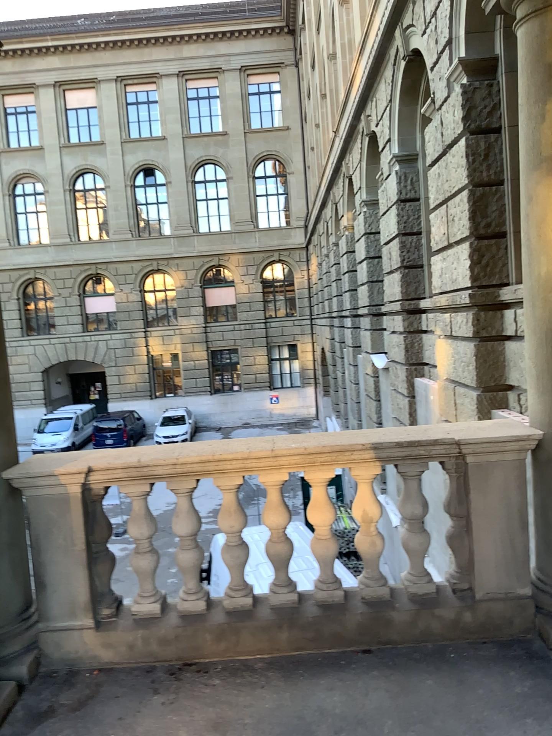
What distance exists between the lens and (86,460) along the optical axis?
295cm

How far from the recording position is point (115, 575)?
3.03 m

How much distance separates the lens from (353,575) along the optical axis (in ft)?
9.78

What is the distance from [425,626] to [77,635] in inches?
65.9

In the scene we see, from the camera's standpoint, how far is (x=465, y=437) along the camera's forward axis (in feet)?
9.31

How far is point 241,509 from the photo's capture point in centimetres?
297

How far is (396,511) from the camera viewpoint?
2980 millimetres

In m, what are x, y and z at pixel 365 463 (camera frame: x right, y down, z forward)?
(0.44, 0.50, 2.94)

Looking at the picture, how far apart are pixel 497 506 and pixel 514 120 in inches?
74.0

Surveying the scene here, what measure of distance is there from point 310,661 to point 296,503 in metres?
0.71

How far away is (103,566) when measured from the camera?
302cm

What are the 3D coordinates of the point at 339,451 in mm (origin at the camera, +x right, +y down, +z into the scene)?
(311, 441, 2938)

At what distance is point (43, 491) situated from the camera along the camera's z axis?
289 cm

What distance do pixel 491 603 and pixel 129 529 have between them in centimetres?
179

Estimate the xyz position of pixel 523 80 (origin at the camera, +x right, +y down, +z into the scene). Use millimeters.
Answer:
(1176, -1322, 2883)

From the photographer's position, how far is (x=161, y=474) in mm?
2953

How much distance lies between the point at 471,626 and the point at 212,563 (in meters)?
1.28

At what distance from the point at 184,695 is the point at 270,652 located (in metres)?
0.45
